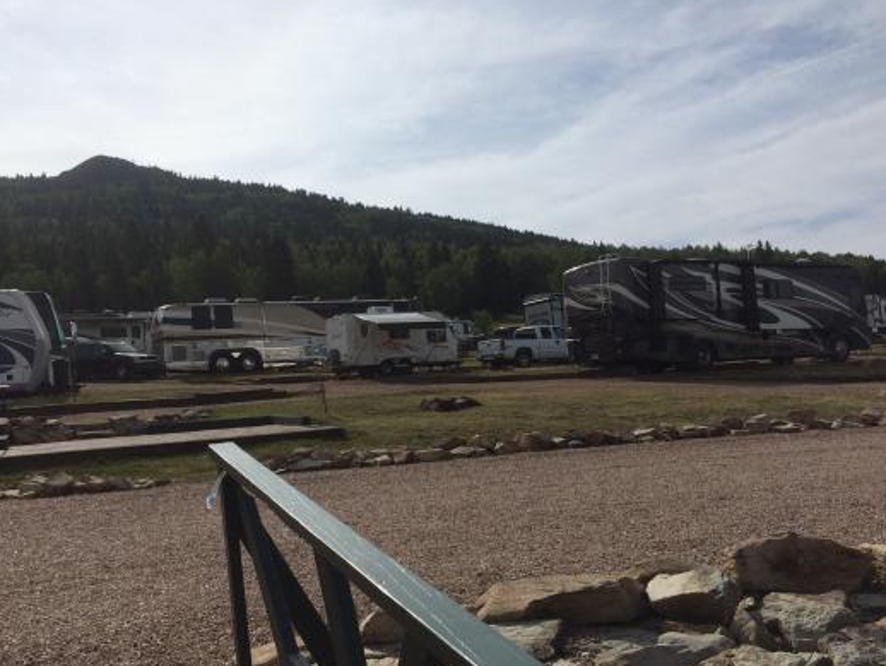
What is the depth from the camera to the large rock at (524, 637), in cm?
419.1
